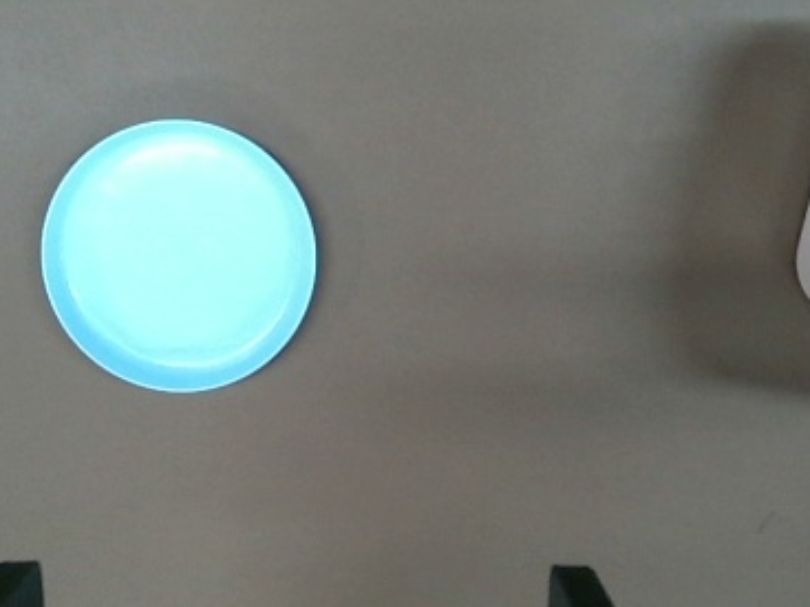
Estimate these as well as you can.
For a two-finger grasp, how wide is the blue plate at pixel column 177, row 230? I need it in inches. About 7.3 inches, judging by the image.
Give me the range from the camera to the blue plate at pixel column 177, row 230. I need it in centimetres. The camera is 59.1 centimetres from the blue plate at pixel column 177, row 230.
